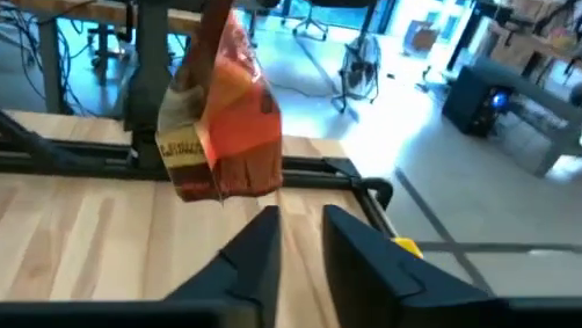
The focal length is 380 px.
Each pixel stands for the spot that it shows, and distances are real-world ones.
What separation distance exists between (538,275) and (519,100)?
1.745 metres

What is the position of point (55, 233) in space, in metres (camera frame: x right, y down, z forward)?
(-0.301, 0.089, 0.464)

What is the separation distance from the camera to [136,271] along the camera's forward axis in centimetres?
44.9

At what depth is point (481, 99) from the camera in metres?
3.079

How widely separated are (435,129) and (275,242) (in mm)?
3385

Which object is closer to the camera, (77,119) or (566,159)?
(77,119)

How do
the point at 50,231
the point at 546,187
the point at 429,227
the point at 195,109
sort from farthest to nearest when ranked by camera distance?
the point at 546,187
the point at 429,227
the point at 50,231
the point at 195,109

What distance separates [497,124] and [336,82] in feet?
4.746

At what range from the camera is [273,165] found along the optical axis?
134 mm

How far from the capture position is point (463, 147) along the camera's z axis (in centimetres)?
303.5

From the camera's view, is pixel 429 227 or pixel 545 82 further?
pixel 545 82

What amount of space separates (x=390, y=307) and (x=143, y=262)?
18.09 inches

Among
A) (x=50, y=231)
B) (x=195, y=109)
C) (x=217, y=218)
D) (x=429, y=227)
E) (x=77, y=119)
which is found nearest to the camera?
(x=195, y=109)

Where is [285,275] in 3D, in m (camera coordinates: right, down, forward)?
(-0.007, 0.147, 0.500)

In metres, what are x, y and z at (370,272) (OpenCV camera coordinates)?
(0.014, 0.020, 0.069)

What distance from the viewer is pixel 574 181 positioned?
116.38 inches

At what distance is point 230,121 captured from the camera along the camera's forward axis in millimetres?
124

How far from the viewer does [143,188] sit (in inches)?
22.62

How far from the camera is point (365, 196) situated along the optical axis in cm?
67.9

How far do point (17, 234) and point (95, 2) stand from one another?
1.159 metres

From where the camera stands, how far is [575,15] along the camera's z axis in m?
3.100

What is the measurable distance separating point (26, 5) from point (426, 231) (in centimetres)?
203.5
